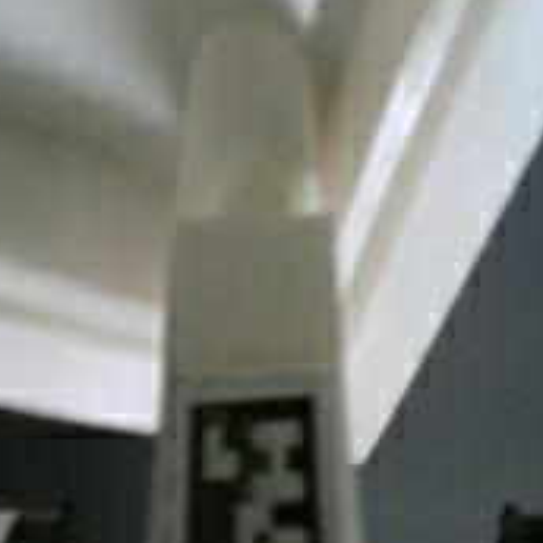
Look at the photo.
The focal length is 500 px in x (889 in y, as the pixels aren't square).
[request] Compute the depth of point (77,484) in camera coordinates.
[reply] about 20.6 cm
